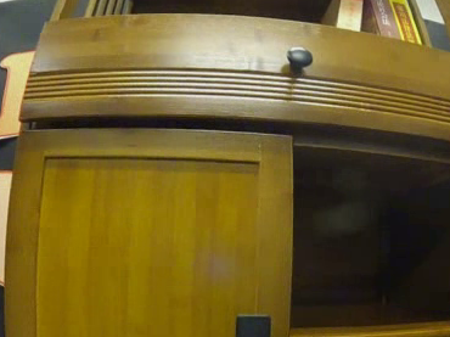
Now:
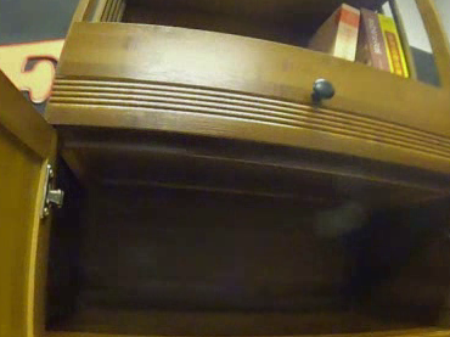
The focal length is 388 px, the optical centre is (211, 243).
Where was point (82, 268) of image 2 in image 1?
hidden
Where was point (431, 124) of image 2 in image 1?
[440, 90]
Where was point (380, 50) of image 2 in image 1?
[388, 21]
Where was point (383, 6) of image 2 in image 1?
out of view
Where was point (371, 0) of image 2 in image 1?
out of view
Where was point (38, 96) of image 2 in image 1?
hidden
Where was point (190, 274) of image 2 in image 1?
hidden
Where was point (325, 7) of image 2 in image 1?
out of view
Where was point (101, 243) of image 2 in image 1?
hidden
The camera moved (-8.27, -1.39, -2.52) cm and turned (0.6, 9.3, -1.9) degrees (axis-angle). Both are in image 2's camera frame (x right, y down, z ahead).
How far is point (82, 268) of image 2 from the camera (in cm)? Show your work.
Match in image 1: hidden, so can't triangulate
Estimated depth ~ 64.3 cm
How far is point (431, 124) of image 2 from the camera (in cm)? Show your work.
Match in image 1: (440, 90)
Lens distortion: too large to triangulate
Estimated depth ~ 43.6 cm
